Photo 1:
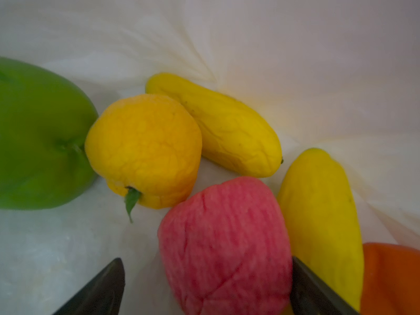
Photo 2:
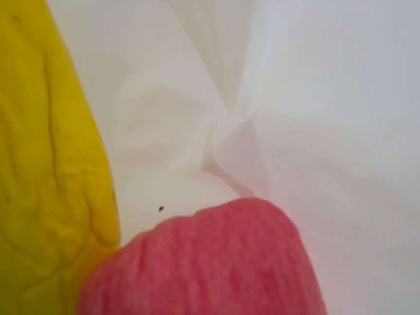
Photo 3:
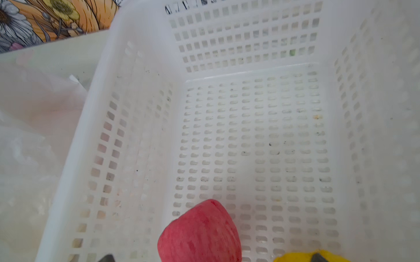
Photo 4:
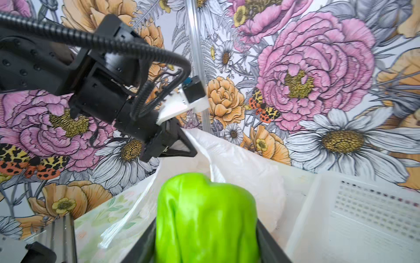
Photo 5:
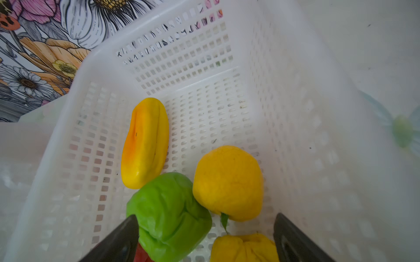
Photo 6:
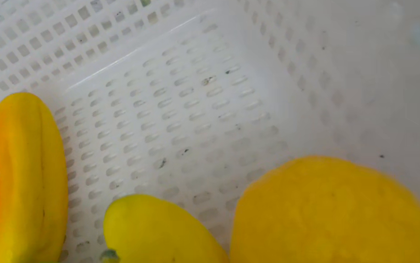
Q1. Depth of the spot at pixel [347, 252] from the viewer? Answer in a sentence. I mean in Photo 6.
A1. The spot at pixel [347, 252] sits 11.1 cm from the camera.

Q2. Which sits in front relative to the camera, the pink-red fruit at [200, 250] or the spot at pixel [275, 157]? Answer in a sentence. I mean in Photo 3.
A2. Out of the pink-red fruit at [200, 250] and the spot at pixel [275, 157], closest to the camera is the pink-red fruit at [200, 250].

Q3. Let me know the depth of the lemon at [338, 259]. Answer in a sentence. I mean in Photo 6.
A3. Seen from the camera, the lemon at [338, 259] lies at a depth of 11.1 cm.

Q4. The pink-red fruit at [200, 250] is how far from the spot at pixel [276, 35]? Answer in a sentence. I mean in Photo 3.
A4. The real-world distance between the spot at pixel [276, 35] and the pink-red fruit at [200, 250] is approximately 22.7 cm.

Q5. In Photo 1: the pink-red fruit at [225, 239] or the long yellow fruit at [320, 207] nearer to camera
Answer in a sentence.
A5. Between the long yellow fruit at [320, 207] and the pink-red fruit at [225, 239], the nearer to the camera turns out to be the pink-red fruit.

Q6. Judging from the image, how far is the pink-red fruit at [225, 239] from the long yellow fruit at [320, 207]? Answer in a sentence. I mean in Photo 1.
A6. As the crow flies, the pink-red fruit at [225, 239] to the long yellow fruit at [320, 207] is 7.4 cm.

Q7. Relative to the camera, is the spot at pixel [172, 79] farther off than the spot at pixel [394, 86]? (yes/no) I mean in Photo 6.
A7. yes

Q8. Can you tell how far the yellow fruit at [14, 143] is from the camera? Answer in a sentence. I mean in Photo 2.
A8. The depth at the yellow fruit at [14, 143] is 9.6 cm.

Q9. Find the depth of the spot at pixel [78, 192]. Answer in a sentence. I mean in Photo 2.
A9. The range from the camera to the spot at pixel [78, 192] is 10.2 cm.

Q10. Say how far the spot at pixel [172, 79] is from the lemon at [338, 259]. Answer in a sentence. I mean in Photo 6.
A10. The distance separating the spot at pixel [172, 79] and the lemon at [338, 259] is roughly 14.5 cm.

